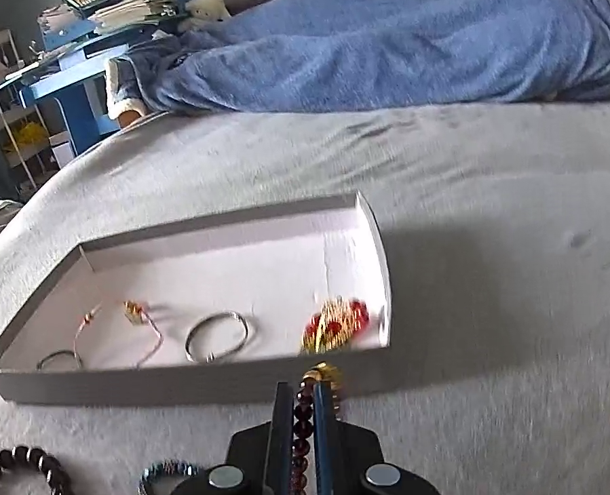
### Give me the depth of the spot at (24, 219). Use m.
0.600

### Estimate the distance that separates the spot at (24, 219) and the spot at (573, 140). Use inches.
35.6

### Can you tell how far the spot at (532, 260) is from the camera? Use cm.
29.8

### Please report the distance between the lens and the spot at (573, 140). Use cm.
54.5

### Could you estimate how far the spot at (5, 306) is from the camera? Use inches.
15.1

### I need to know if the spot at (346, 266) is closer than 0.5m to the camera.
Yes.

